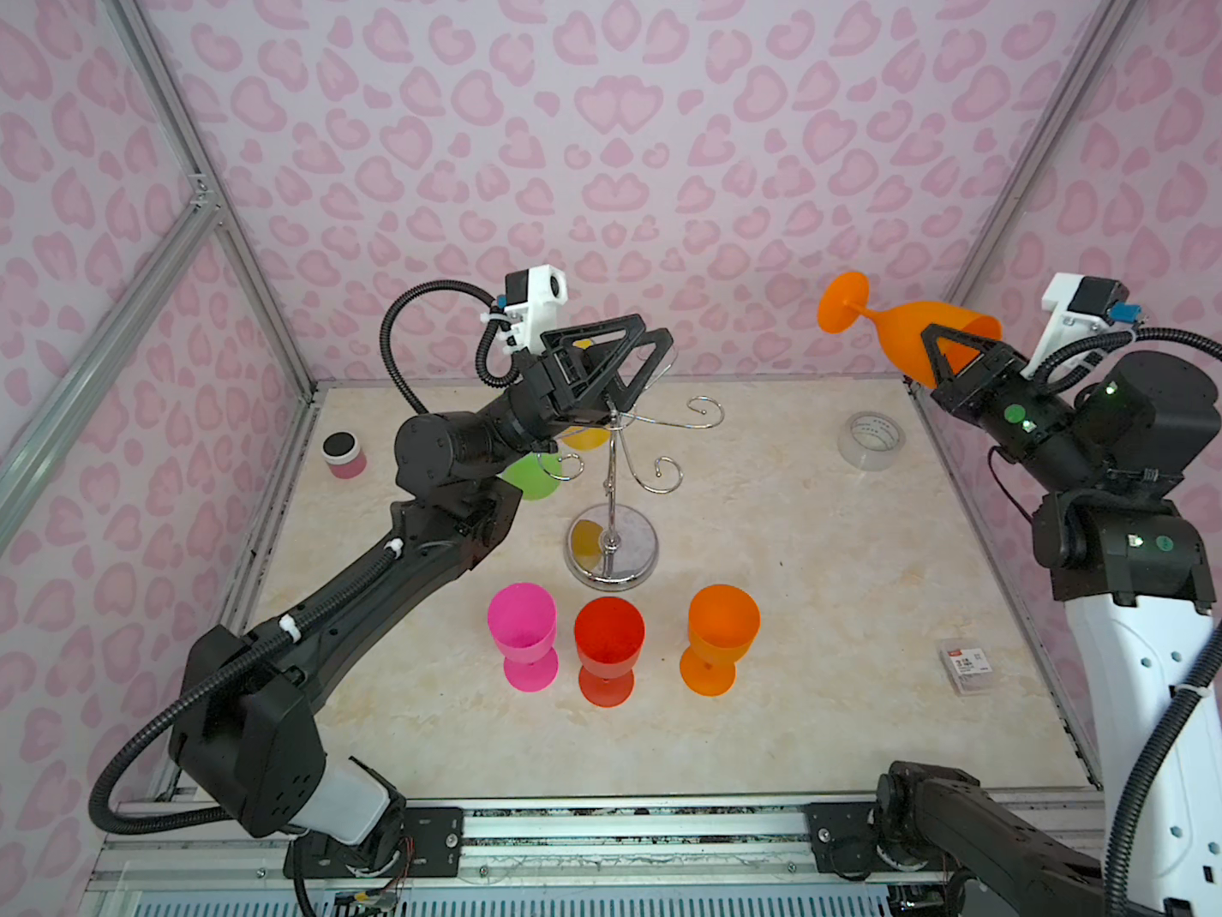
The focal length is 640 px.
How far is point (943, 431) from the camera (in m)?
1.197
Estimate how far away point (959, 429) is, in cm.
115.8
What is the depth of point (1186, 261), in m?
0.728
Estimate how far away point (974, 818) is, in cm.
56.2
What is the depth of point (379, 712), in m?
0.849
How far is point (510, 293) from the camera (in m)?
0.559
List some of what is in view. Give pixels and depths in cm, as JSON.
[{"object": "red plastic wine glass", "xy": [609, 632], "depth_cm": 75.2}, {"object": "pink plastic wine glass", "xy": [523, 620], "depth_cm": 79.3}, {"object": "aluminium base rail", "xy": [760, 859], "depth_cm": 73.9}, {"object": "small clear red packet", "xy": [970, 669], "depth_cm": 85.3}]
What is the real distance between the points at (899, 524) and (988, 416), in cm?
54.6
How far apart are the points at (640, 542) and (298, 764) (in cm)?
62.0
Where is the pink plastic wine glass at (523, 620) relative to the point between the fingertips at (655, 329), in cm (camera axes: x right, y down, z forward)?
-12.9, 31.2, 28.5
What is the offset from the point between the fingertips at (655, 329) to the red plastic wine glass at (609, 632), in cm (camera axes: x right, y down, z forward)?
-2.4, 31.4, 24.3
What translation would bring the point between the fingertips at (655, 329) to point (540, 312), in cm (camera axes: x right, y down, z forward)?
-9.3, -2.1, 3.8
